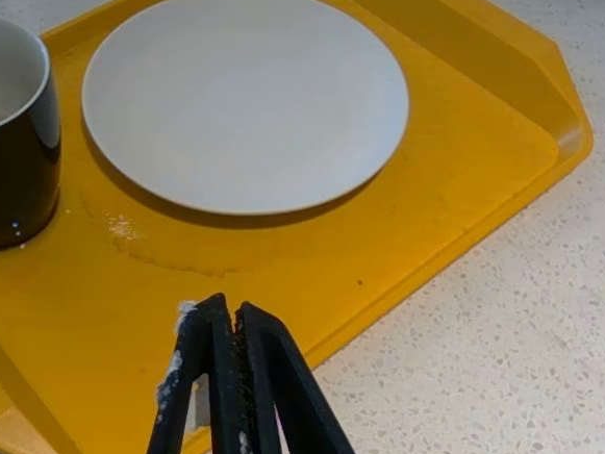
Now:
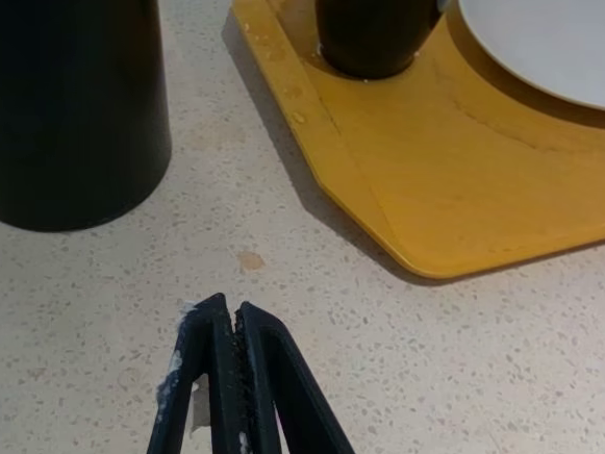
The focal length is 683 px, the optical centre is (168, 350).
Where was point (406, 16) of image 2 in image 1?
[15, 183]
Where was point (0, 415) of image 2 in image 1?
out of view
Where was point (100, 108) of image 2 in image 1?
out of view
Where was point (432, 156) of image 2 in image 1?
[104, 324]
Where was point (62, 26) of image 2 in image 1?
out of view
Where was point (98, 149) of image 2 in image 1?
out of view
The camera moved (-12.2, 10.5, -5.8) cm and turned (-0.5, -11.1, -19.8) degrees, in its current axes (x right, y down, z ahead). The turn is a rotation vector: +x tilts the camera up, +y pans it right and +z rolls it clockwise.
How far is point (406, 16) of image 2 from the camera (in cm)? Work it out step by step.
Match in image 1: (15, 183)
Lens distortion: small
Without the rotation = (15, 183) rotated by (0.5, 11.1, 19.8) degrees = (212, 160)
Shift in x = 212 - 406 = -194 px
Pixels from centre = 212 - 168 = 44 px
Depth = (focal length · move right - pixels from centre · move ahead) / shift = (683 · (-12.2) - 44 · (-5.8)) / (-194) = (-8332.6 - (-255.2)) / (-194) = -8077.4 / (-194) = 41.6 cm
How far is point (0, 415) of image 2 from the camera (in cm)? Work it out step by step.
Match in image 1: out of view, so can't triangulate
Depth by eye ≈ 33.9 cm
